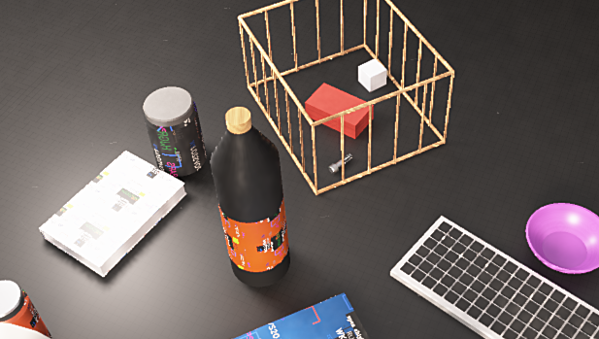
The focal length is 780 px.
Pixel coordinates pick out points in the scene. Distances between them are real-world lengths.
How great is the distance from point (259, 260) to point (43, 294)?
1.082ft

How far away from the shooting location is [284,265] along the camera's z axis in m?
1.144

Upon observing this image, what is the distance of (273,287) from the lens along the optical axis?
45.11 inches

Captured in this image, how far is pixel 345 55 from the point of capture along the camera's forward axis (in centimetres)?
146.7

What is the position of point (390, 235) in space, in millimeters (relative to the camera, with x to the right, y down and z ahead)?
(139, 101, 1194)

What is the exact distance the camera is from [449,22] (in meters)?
1.515

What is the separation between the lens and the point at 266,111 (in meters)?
1.374

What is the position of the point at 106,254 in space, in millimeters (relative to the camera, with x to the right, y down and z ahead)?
(-285, 125, 1168)

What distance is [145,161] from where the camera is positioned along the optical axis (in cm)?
128.3

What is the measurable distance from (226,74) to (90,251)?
1.451 ft

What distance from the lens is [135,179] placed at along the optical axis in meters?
1.260

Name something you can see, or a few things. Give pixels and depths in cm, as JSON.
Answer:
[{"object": "keyboard", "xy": [534, 316], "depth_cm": 107.6}, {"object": "jar", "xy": [175, 131], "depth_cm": 120.7}, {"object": "bottle", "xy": [250, 201], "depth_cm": 99.6}, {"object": "cube", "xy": [372, 75], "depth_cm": 137.6}]

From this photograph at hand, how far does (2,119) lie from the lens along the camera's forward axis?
55.17 inches
